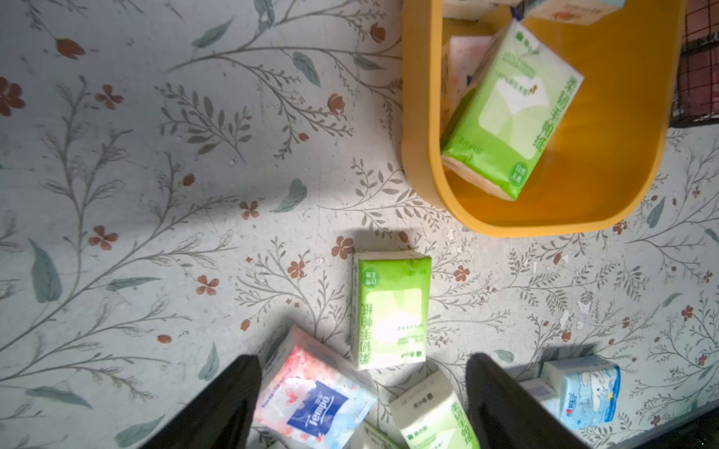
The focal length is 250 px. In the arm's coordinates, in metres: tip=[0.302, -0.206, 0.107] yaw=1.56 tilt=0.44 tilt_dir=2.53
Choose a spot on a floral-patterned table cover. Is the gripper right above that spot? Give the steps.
Floral-patterned table cover: at (200, 165)
Spot straight below the gripper: (326, 282)
Error right in the image ≈ -0.077 m
Error up in the image ≈ 0.077 m
Image right, in the arm's axes = (cos(yaw), sin(yaw)) = (cos(1.56), sin(1.56)) = (0.011, 1.000)
Image up, in the arm's axes = (-sin(yaw), cos(yaw)) = (-1.000, 0.011)
Move = error right × image right + error up × image up = -0.077 × (0.011, 1.000) + 0.077 × (-1.000, 0.011) = (-0.078, -0.076) m
New position = tip + move = (0.302, -0.206) + (-0.078, -0.076) = (0.224, -0.282) m
Distance to move = √((-0.078)² + (-0.076)²) = 0.109 m
Lined up (within 0.02 m)? 0.109 ≥ 0.02, so no
